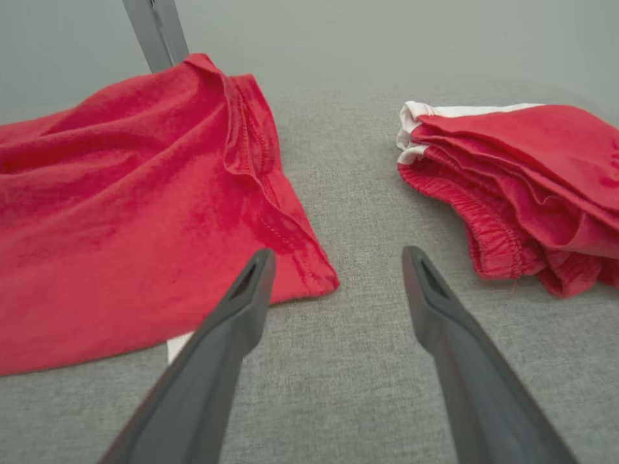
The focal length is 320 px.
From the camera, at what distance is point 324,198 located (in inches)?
7.94

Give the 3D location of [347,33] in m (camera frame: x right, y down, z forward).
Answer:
(0.064, -0.337, 0.532)

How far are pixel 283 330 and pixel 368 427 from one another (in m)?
0.053

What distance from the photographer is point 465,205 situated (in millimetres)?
159

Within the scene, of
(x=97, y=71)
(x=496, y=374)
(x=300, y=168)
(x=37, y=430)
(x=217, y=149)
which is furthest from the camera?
(x=97, y=71)

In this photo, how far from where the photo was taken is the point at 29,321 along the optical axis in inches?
5.73

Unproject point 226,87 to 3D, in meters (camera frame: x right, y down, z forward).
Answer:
(-0.049, -0.085, 0.189)

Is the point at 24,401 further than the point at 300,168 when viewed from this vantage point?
No

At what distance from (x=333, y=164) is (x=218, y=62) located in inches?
17.88

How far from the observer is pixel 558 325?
0.148 metres

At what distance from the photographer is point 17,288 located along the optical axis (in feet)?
0.513

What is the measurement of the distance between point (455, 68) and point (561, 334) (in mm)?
587

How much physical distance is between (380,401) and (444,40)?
61.8cm

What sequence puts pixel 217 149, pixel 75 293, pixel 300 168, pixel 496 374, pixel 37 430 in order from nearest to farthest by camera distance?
pixel 496 374, pixel 37 430, pixel 75 293, pixel 217 149, pixel 300 168

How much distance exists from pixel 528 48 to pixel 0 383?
2.604 feet

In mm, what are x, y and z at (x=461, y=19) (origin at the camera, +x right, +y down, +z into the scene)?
(258, -362, 518)

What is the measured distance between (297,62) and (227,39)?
12.1 centimetres

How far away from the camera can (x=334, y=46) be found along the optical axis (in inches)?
21.54

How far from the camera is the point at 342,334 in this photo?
147 millimetres

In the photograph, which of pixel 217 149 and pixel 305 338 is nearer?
pixel 305 338

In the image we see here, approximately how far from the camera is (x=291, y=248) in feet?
0.547

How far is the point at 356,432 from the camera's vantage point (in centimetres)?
12.4

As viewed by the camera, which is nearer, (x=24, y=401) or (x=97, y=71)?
(x=24, y=401)
